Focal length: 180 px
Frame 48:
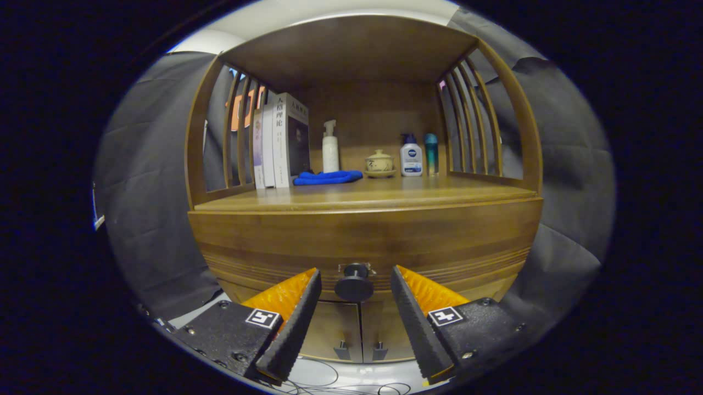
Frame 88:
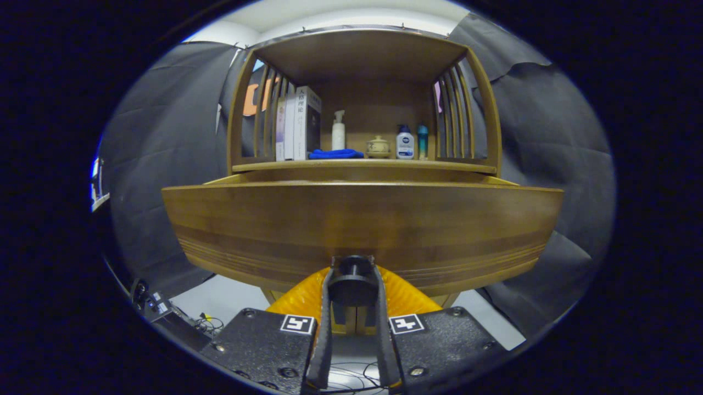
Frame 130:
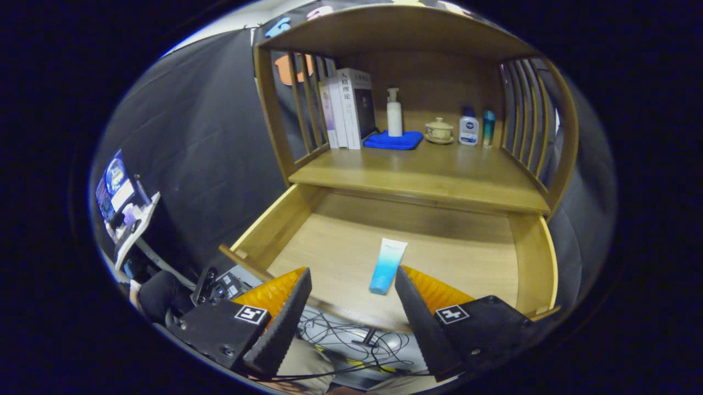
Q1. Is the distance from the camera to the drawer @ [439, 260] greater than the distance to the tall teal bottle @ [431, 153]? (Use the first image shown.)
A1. no

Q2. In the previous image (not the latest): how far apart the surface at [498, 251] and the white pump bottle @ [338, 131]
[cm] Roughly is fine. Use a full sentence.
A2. As the crow flies, the surface at [498, 251] to the white pump bottle @ [338, 131] is 61cm.

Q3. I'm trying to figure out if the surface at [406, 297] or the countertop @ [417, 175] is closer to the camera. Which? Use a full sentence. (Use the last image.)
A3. Of the surface at [406, 297] and the countertop @ [417, 175], the camera is closer to the surface at [406, 297].

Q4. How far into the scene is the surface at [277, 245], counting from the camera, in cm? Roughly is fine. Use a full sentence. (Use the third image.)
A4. From the look of it, the surface at [277, 245] is 33cm from the camera.

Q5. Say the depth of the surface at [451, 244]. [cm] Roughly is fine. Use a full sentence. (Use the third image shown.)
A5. Relative to the camera, the surface at [451, 244] sits at a depth of 29cm.

